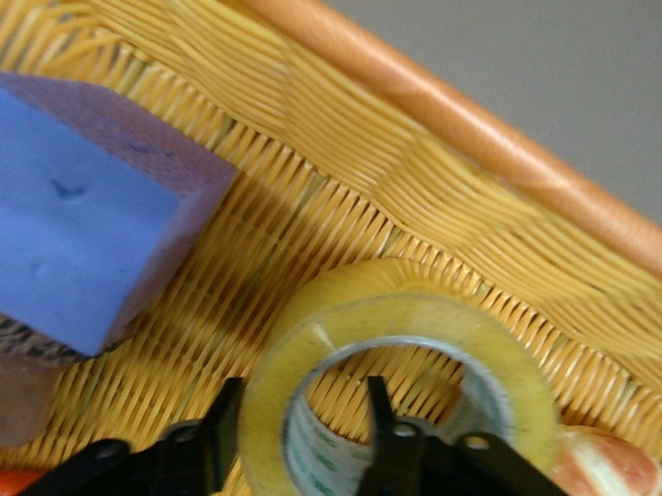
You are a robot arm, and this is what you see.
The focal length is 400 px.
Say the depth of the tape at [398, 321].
About 0.125 m

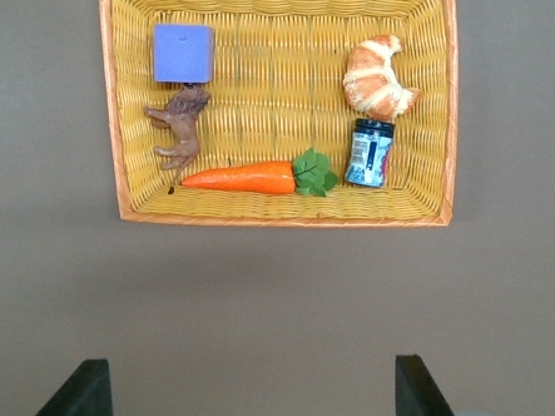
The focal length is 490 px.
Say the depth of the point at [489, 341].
About 0.652 m

